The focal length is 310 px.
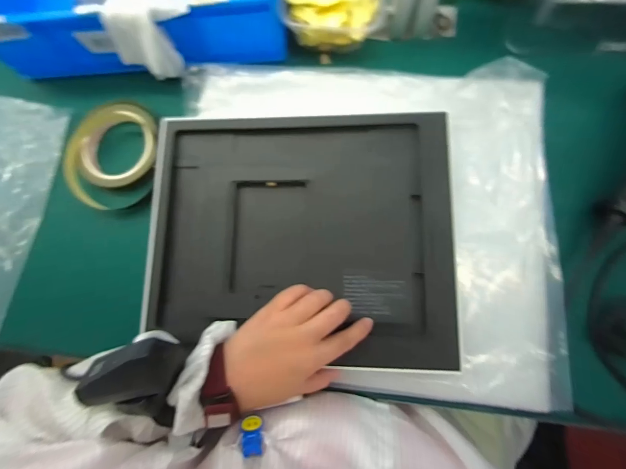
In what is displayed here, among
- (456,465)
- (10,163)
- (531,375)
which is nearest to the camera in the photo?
(456,465)

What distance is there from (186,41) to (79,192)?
0.200 metres

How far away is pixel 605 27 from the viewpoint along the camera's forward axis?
1.051 feet

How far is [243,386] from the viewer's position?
0.240 m

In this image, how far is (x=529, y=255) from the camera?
29.4cm

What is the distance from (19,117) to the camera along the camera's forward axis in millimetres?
373

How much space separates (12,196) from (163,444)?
33.6cm

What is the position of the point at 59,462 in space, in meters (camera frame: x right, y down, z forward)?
(-0.172, 0.154, 0.208)

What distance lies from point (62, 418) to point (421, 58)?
0.457 m

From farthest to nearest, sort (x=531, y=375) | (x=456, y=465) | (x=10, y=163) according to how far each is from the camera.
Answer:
(x=10, y=163) → (x=531, y=375) → (x=456, y=465)

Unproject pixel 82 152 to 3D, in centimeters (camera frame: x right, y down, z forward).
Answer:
(-26.5, -9.4, 35.2)

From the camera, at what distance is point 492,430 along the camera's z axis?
1.435 feet

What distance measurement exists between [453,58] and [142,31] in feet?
1.026

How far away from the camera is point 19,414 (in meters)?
0.237

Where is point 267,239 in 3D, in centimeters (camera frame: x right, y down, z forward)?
(-4.5, 0.5, 30.8)

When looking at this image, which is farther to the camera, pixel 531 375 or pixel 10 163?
pixel 10 163

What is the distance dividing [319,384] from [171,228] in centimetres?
21.1

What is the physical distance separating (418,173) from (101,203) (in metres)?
0.342

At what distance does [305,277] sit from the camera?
0.988 feet

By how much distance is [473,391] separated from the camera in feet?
0.903

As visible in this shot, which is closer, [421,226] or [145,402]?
[145,402]

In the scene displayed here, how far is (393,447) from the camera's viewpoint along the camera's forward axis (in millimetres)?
250
